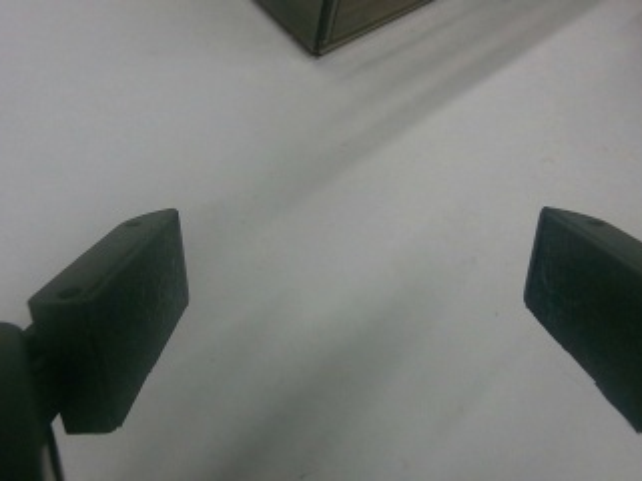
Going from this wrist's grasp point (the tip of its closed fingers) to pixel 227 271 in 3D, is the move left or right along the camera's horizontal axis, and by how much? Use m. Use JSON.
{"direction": "left", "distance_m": 0.035}

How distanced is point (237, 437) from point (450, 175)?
0.117 metres

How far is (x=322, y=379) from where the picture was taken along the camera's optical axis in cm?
12.5

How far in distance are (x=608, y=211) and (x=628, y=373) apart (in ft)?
0.403

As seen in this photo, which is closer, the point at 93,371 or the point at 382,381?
the point at 93,371

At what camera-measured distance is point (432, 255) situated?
14.9 cm

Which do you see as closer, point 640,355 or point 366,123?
point 640,355

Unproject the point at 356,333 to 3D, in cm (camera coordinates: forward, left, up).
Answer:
(13.3, -1.1, -2.8)

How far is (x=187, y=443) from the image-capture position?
113mm

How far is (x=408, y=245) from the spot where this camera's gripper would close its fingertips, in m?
0.048

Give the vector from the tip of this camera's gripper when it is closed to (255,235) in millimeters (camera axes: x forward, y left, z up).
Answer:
(34, 27, -3)

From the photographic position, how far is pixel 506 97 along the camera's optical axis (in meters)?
0.190

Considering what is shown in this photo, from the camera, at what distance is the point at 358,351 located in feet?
0.429

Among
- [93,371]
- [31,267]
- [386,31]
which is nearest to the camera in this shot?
[93,371]

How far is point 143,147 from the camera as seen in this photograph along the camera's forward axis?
14.8 centimetres

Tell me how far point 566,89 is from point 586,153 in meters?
0.037

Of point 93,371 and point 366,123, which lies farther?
point 366,123

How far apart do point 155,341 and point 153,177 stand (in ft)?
0.241

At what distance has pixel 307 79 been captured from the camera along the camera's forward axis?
0.174 meters

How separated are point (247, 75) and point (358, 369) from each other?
0.117m

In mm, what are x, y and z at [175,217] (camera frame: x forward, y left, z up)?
(98, 32, 5)

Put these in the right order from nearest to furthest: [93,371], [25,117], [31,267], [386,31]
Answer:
[93,371]
[31,267]
[25,117]
[386,31]

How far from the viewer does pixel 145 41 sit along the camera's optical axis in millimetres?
168

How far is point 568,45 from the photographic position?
214 millimetres

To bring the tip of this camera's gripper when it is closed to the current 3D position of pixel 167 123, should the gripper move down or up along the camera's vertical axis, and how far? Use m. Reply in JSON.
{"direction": "up", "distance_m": 0.037}

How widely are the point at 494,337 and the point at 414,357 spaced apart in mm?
29

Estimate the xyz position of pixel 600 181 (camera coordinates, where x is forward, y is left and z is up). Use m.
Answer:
(0.179, -0.117, 0.025)
